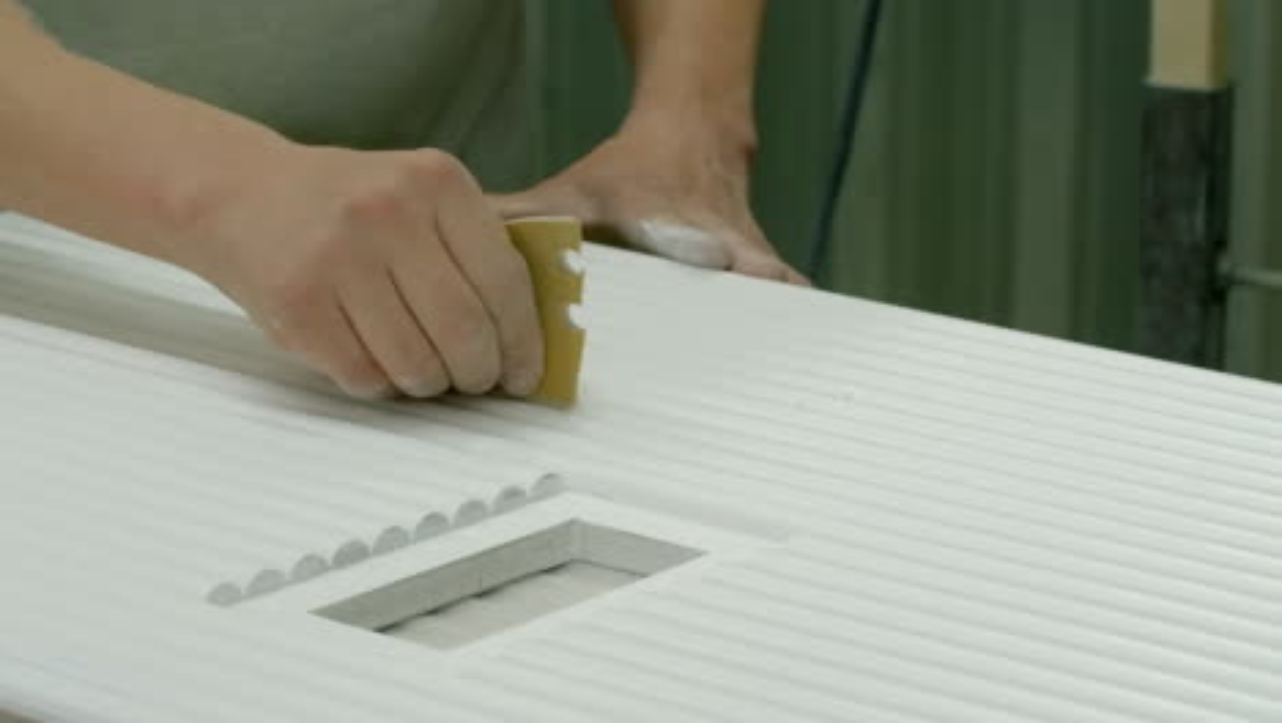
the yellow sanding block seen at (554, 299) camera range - 142 centimetres
